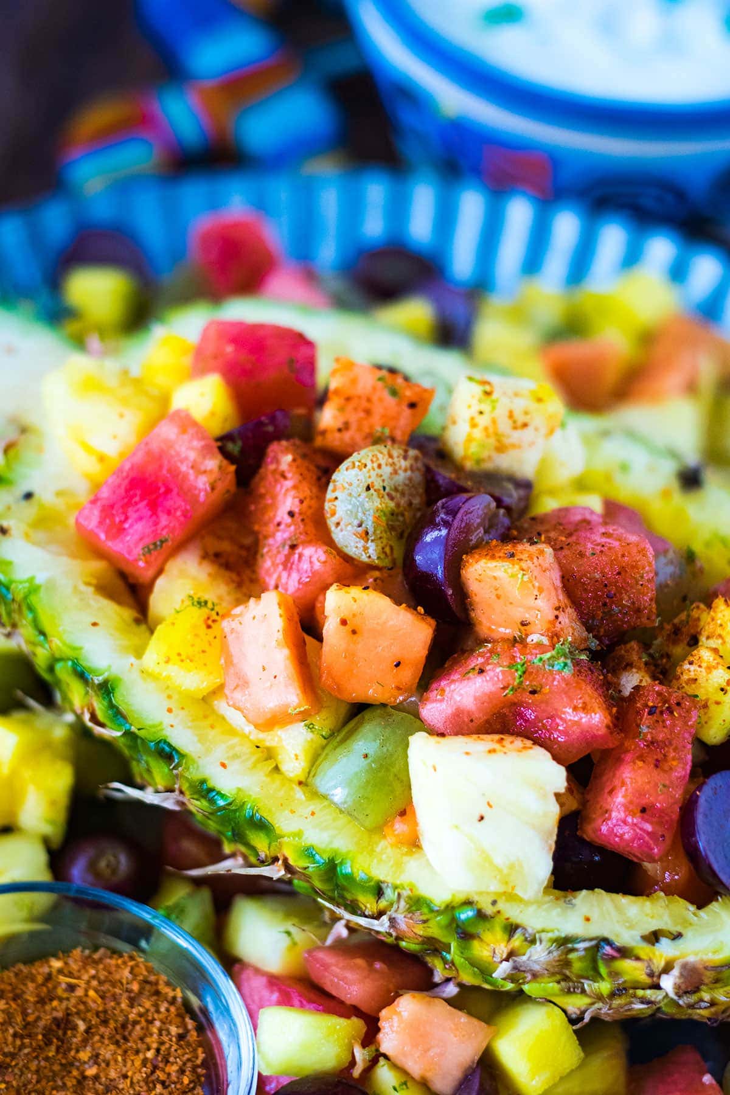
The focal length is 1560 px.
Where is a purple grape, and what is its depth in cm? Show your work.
Position in the image: (449, 550)
Opposite edges: (423, 606), (475, 494)
Size in pixels = sqrt((475 - 423)**2 + (606 - 494)**2) = 123 px
Real size ~ 2.1 cm
Distance from the camera = focal length * real size / size in pixels = 1560 * 2.1 / 123 = 26.6 cm
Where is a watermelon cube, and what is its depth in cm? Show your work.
Position in the image: (524, 699)
Opposite edges: (430, 684), (612, 712)
Size in pixels = sqrt((612 - 430)**2 + (712 - 684)**2) = 184 px
Real size ~ 2.9 cm
Distance from the camera = focal length * real size / size in pixels = 1560 * 2.9 / 184 = 24.6 cm
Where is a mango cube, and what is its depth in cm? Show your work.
Position in the image: (187, 648)
Opposite edges: (179, 689), (198, 597)
Size in pixels = sqrt((198 - 179)**2 + (689 - 597)**2) = 94 px
Real size ~ 1.6 cm
Distance from the camera = focal length * real size / size in pixels = 1560 * 1.6 / 94 = 26.6 cm
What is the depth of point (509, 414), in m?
0.28
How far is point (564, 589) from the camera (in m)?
0.26
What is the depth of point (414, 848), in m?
0.25
